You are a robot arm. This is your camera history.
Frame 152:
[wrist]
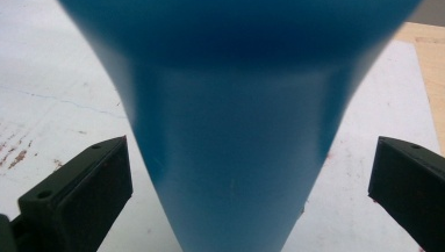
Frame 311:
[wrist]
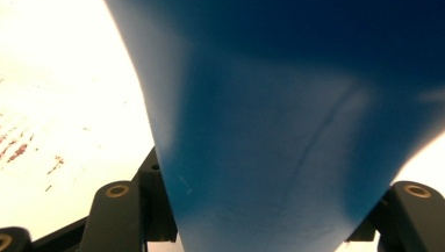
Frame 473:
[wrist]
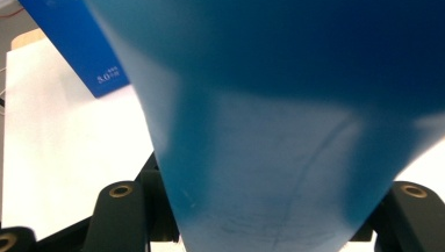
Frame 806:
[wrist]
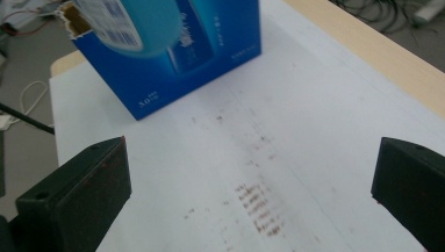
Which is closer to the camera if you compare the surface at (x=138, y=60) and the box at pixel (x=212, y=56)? the surface at (x=138, y=60)
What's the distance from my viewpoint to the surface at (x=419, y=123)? about 326 mm
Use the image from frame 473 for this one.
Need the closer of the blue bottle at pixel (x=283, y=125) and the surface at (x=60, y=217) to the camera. the blue bottle at pixel (x=283, y=125)
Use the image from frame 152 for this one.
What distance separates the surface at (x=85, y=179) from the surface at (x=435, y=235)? about 96 mm
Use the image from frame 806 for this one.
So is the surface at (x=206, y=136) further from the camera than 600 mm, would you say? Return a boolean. false
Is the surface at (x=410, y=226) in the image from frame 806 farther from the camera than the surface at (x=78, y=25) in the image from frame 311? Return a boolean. false
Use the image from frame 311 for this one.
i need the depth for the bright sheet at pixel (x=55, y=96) about 226 mm
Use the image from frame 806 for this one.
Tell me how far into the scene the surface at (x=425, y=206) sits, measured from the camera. about 72 mm
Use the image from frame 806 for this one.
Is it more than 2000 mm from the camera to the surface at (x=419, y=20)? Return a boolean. false
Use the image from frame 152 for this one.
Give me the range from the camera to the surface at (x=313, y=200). about 171 mm
